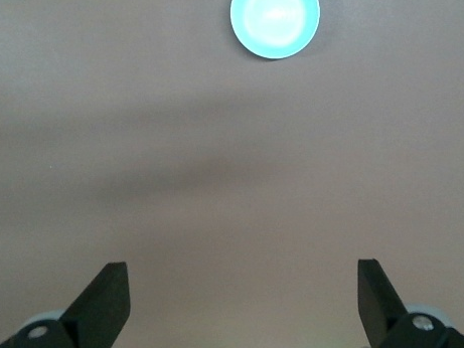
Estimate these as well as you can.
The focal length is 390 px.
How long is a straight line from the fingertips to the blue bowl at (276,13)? Close to 44.5 cm.
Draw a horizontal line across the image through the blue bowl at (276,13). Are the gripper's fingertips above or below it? In the image, the gripper's fingertips are below the blue bowl at (276,13).
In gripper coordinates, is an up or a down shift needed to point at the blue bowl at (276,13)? You'd move up.
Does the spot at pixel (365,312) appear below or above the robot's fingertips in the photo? The spot at pixel (365,312) appears below the robot's fingertips in the photo.
